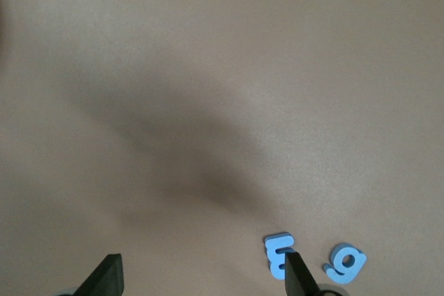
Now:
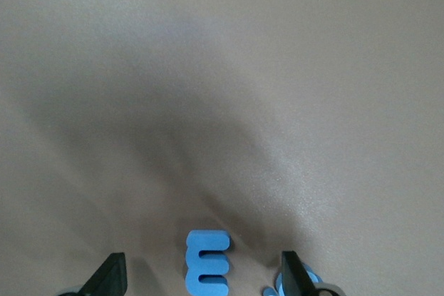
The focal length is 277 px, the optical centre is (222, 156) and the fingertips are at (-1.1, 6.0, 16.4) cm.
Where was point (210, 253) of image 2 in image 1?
[282, 249]
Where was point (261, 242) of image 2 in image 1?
[312, 234]
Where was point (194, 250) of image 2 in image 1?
[272, 250]
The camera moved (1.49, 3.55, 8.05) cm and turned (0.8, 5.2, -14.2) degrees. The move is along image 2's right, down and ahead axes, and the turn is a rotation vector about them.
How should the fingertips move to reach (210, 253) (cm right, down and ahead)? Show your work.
Match in image 1: (282, 249)
Lens distortion: small
Corrected for the turn = (282, 249) rotated by (-0.8, -5.2, 14.2) degrees = (232, 261)
Parallax in x = 232 - 210 = 22 px
Pixels from centre = 232 - 222 = 10 px
Depth = (focal length * move right - pixels from centre * move ahead) / parallax = (277 * 1.49 - 10 * 8.05) / 22 = (412.73 - 80.5) / 22 = 332.23 / 22 = 15.1 cm
Right of the camera = (x - centre x) * depth / focal length = (210 - 222) * 15.1 / 277 = -0.7 cm
Down from the camera = (y - centre y) * depth / focal length = (253 - 156) * 15.1 / 277 = 5.3 cm
Offset = (right, down, depth) - fingertips = (-0.7, 5.3, 15.1) - (-1.1, 6.0, 16.4) = (0.4, -0.7, -1.3) cm
Is that point where the fingertips would close? yes
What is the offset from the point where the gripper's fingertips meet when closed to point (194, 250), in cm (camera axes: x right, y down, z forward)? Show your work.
Match in image 1: (272, 250)
Lens distortion: small
Corrected for the turn = (272, 250) rotated by (-0.8, -5.2, 14.2) degrees = (222, 260)
Parallax in x = 222 - 194 = 28 px
Pixels from centre = 222 - 222 = 0 px
Depth = (focal length * move right - pixels from centre * move ahead) / parallax = (277 * 1.49 - 0 * 8.05) / 28 = (412.73 - 0) / 28 = 412.73 / 28 = 14.7 cm
Right of the camera = (x - centre x) * depth / focal length = (194 - 222) * 14.7 / 277 = -1.5 cm
Down from the camera = (y - centre y) * depth / focal length = (250 - 156) * 14.7 / 277 = 5.0 cm
Offset = (right, down, depth) - fingertips = (-1.5, 5.0, 14.7) - (-1.1, 6.0, 16.4) = (-0.4, -1.0, -1.7) cm
Is that point where the fingertips would close? maybe
